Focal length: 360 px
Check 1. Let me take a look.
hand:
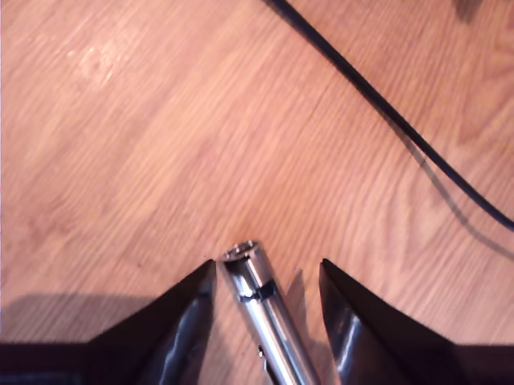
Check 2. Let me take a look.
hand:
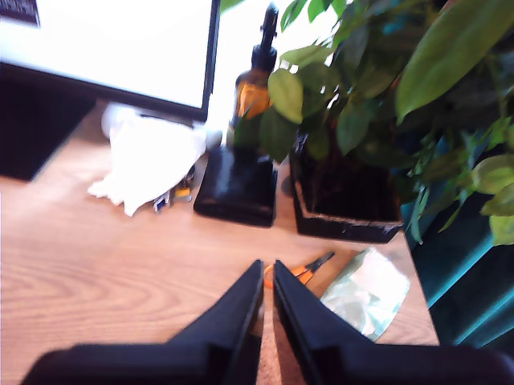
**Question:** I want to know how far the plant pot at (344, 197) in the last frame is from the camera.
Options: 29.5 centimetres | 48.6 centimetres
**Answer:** 48.6 centimetres

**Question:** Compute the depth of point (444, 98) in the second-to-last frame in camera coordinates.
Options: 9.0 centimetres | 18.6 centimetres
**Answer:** 18.6 centimetres

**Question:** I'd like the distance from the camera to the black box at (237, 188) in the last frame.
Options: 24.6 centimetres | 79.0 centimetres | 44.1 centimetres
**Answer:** 44.1 centimetres

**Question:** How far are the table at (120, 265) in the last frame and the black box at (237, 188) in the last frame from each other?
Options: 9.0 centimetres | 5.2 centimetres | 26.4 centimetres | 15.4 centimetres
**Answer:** 15.4 centimetres

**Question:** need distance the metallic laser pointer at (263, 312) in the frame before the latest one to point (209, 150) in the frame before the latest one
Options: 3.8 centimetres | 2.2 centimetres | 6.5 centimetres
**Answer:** 6.5 centimetres

